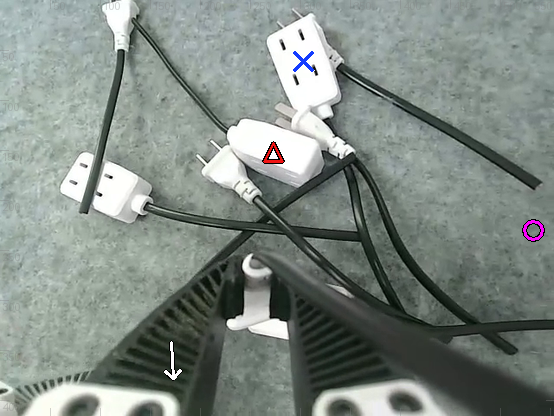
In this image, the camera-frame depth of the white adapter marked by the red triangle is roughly 0.211 m.
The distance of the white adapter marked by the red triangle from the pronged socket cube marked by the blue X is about 0.058 m.
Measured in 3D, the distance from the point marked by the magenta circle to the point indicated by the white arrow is 0.188 m.
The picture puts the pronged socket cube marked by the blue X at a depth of 0.224 m.
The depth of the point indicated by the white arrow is 0.081 m.
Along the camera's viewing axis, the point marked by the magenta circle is 0.196 m out.
